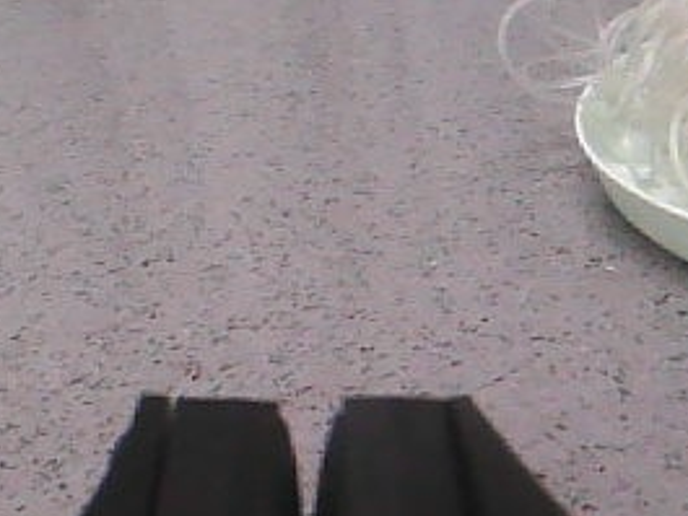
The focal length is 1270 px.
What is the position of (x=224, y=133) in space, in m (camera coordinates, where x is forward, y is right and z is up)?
(0.435, -0.041, 0.043)

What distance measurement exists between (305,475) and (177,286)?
0.100 metres

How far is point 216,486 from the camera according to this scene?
98mm

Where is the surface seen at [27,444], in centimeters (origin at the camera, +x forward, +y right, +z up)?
(28.2, -7.0, -4.1)

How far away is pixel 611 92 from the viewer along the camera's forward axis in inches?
14.56

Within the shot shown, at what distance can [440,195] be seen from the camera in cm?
36.8

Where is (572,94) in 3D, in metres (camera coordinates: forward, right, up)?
(0.425, 0.076, 0.055)

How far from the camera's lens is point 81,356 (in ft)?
1.028

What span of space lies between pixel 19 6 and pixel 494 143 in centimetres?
32.6

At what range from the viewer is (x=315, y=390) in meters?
0.286

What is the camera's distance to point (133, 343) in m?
0.315

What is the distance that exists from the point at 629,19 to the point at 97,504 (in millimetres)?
292

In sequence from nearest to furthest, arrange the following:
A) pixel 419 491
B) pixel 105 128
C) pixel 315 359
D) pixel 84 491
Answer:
pixel 419 491 → pixel 84 491 → pixel 315 359 → pixel 105 128

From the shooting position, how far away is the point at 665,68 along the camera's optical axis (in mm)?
335

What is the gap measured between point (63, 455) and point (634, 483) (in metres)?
0.119

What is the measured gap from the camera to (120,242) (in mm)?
368

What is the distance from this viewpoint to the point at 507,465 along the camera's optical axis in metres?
0.101

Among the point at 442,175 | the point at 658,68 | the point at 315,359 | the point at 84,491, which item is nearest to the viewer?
the point at 84,491

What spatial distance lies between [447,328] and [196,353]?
6.1cm

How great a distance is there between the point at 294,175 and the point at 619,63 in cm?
10.4

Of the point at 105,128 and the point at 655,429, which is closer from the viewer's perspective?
the point at 655,429

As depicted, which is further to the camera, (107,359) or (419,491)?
(107,359)

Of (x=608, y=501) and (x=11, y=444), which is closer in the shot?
(x=608, y=501)
